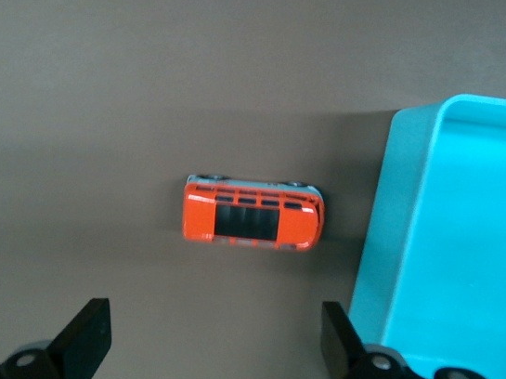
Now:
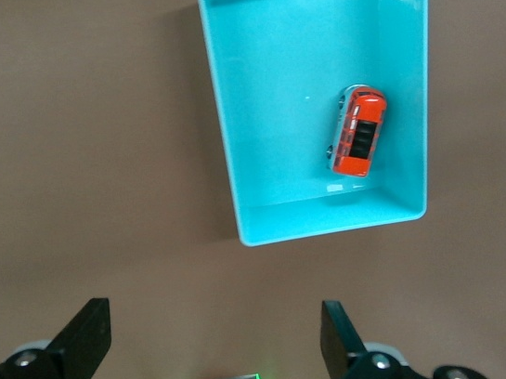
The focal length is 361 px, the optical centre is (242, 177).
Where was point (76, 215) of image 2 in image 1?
[117, 343]
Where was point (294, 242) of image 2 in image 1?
out of view
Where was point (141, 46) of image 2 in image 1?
[292, 154]
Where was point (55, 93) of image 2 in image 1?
[150, 179]
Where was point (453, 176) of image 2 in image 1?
out of view
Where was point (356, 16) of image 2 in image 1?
out of view
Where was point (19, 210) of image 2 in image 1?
[43, 313]
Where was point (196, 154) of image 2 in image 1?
[312, 312]
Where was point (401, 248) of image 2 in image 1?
out of view
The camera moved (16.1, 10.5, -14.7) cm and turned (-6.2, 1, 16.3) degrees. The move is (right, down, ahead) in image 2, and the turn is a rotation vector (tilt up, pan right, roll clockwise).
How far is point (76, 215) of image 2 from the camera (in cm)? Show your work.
Match in image 1: (117, 343)
Lens distortion: small
Corrected for the turn = (117, 343) rotated by (6.2, -1, -16.3) degrees = (160, 326)
Disparity in y = 326 − 215 = 111 px
Pixels from centre = 326 − 177 = 149 px
Depth = (focal length × move down − pixels from centre × move ahead) / disparity = (361 × 10.5 − 149 × (-14.7)) / 111 = (3790.5 − (-2190.3)) / 111 = 5980.8 / 111 = 53.9 cm
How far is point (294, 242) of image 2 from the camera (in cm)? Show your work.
Match in image 1: out of view, so can't triangulate
Estimated depth ≈ 56.9 cm
